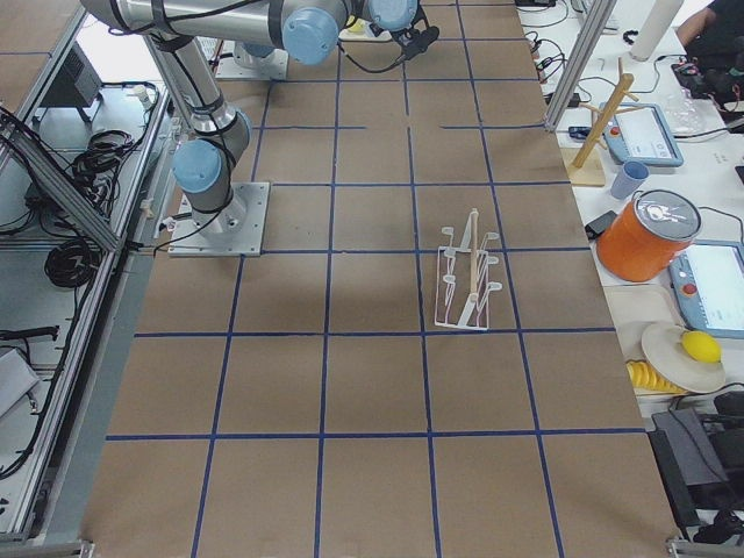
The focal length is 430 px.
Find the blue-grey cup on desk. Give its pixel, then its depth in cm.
(632, 174), 130.8 cm
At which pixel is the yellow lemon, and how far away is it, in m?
(701, 345), 1.038 m
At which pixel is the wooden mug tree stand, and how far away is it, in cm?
(587, 167), 140.7 cm
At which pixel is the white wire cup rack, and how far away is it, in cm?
(460, 270), 114.5 cm
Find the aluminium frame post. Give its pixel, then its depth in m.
(593, 28), 1.112 m
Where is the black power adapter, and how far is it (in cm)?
(593, 229), 125.5 cm
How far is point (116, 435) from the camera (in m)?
0.95
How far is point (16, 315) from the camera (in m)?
1.79
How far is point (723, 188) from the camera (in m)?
1.38
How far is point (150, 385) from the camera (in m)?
1.00
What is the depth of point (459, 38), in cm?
165.6
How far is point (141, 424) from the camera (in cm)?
95.7
